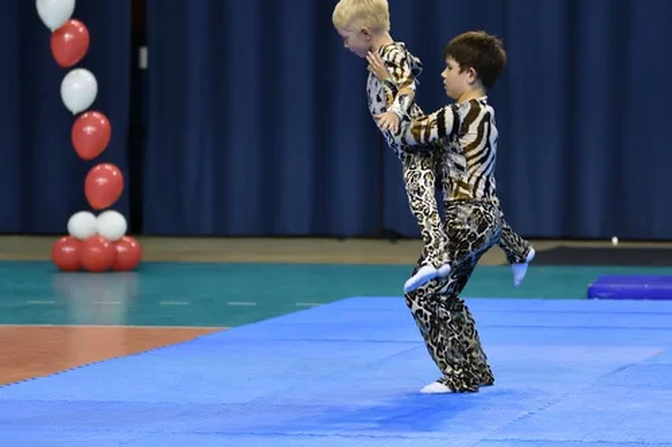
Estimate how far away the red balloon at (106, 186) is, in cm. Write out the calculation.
Opposite edges: (103, 162), (103, 210)
Real size ≈ 29.1 cm
Size in pixels = 210 - 162 = 48 px
Focal length ≈ 3170 px
Distance = focal length * real size / size in pixels = 3170 * 29.1 / 48 = 1921.8 cm
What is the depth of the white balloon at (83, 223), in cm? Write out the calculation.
Opposite edges: (67, 225), (97, 225)
Real size ≈ 18.5 cm
Size in pixels = 97 - 67 = 30 px
Distance = focal length * real size / size in pixels = 3170 * 18.5 / 30 = 1954.8 cm
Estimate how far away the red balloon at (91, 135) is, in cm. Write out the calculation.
Opposite edges: (91, 110), (91, 160)
Real size ≈ 30.2 cm
Size in pixels = 160 - 110 = 50 px
Distance = focal length * real size / size in pixels = 3170 * 30.2 / 50 = 1914.7 cm
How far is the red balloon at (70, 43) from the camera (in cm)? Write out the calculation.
Opposite edges: (70, 19), (70, 67)
Real size ≈ 29.2 cm
Size in pixels = 67 - 19 = 48 px
Distance = focal length * real size / size in pixels = 3170 * 29.2 / 48 = 1928.4 cm
